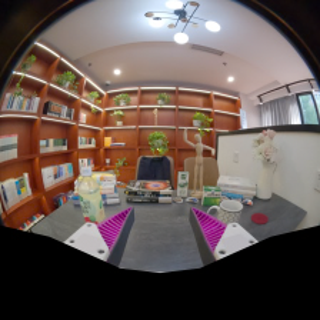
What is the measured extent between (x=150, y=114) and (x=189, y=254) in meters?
2.667

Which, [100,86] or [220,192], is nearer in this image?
[220,192]

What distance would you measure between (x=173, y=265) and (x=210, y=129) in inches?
102.06

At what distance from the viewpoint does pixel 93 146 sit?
98.07 inches

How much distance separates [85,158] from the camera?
7.313 feet

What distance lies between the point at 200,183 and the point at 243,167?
609 millimetres

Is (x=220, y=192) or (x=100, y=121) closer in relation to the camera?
(x=220, y=192)

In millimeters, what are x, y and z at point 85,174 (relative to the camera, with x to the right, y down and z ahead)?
(-194, 40, 276)

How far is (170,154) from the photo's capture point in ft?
8.657

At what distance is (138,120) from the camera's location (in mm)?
2474

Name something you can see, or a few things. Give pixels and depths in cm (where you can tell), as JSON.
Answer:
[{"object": "white cup", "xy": [230, 209]}, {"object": "plastic bottle", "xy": [89, 198], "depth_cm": 26.7}, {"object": "gray table", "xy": [160, 243], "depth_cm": 29.6}]

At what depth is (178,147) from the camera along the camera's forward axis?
2.556 meters

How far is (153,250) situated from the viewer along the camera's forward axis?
0.265 m

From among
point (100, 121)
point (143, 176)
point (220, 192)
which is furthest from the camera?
point (100, 121)

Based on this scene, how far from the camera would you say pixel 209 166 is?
1232 mm

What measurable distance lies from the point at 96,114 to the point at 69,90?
1.373 metres

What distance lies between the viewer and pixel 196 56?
137.3 centimetres

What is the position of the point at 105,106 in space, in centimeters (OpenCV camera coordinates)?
(-128.4, -121.7, 248.3)
